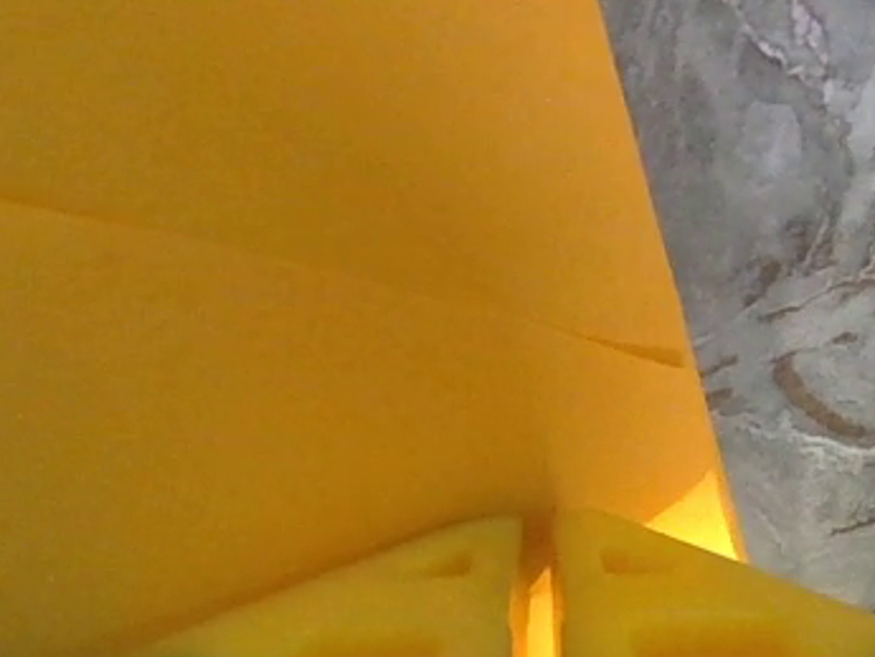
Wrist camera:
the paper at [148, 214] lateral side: Left
